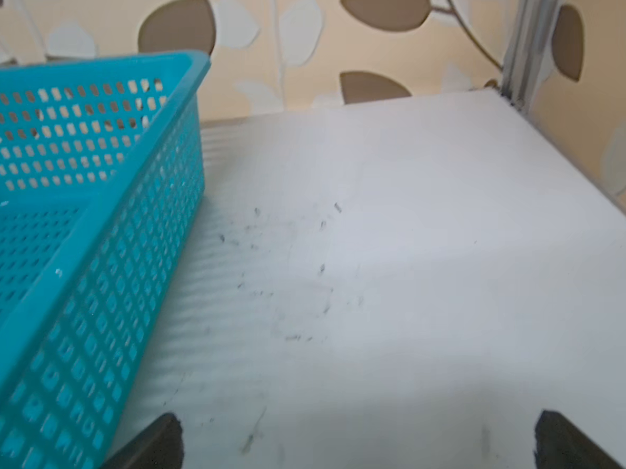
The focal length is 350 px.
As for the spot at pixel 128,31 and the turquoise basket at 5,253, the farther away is the spot at pixel 128,31.
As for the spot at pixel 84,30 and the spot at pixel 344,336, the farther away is the spot at pixel 84,30.
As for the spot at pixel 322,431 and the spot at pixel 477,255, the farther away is the spot at pixel 477,255.
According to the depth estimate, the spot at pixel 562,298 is 0.210 metres from the camera.
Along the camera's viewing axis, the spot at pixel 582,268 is 0.224 metres out.
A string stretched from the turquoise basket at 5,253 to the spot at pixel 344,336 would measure 0.288 metres.
